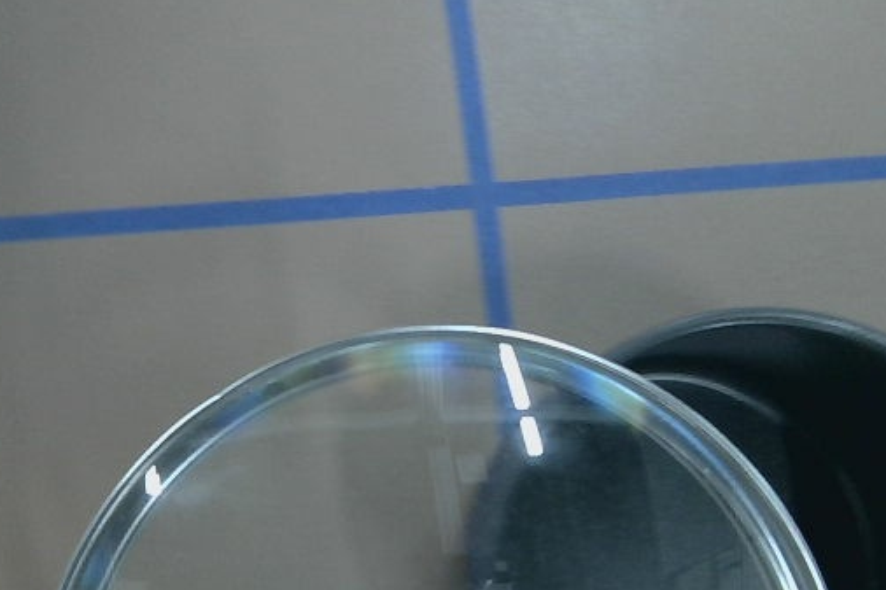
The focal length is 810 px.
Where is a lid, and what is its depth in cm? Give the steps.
Location: (636, 562)
Edge pixels: (79, 550), (806, 550)
Size in pixels = 806 - 79 = 727 px
True size ≈ 17.9 cm
Distance from the camera = focal length · true size / size in pixels = 810 · 17.9 / 727 = 19.9 cm
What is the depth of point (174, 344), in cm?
33.3
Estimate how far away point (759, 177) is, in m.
0.339
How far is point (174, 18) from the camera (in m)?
0.345
